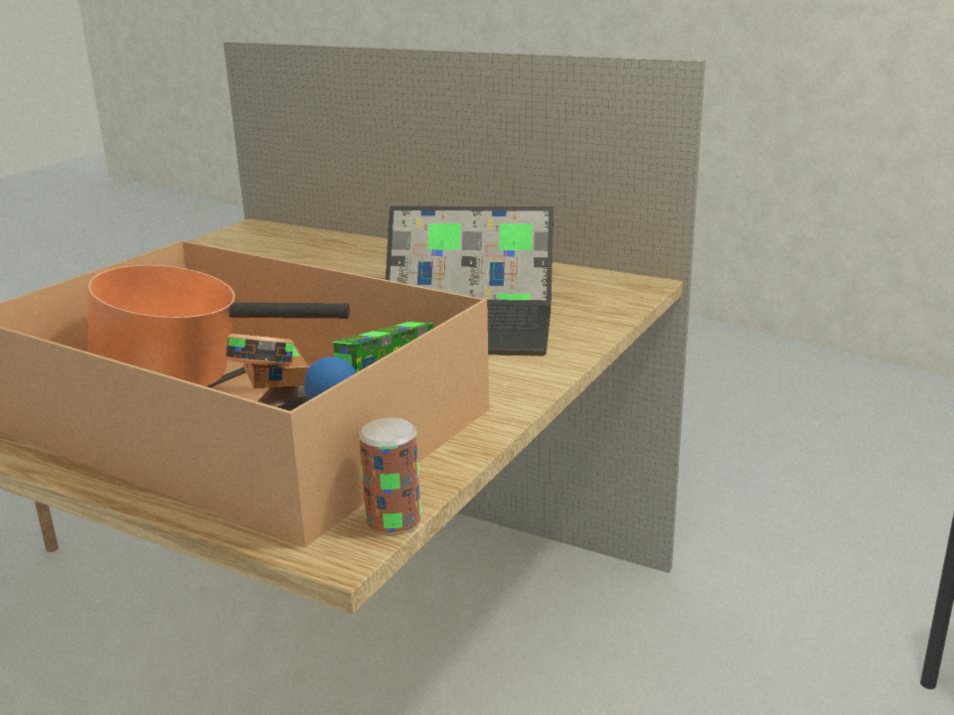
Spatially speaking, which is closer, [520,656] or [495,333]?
[495,333]

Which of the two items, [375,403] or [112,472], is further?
[112,472]

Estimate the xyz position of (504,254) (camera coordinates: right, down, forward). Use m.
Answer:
(0.050, -0.188, 1.811)

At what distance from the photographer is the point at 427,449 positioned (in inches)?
51.54

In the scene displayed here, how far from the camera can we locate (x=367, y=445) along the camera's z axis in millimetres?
1100

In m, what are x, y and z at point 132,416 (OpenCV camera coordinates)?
(-0.423, 0.073, 1.216)

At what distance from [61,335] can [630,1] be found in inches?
98.61

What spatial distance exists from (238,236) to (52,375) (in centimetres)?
104.0

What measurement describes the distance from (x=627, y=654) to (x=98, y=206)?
14.093 feet

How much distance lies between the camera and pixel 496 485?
2.342 meters

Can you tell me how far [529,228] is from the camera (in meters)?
1.815

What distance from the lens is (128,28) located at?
17.554 feet

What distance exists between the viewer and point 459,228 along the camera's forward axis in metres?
1.829

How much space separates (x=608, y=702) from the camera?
72.15 inches

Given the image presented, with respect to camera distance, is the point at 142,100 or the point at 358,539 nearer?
the point at 358,539

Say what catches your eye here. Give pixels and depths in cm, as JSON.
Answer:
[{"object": "pot", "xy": [176, 337], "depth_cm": 134.8}, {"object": "laptop", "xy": [482, 265], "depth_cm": 181.1}]

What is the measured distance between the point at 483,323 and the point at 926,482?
1.654m

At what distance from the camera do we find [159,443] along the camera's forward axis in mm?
1206
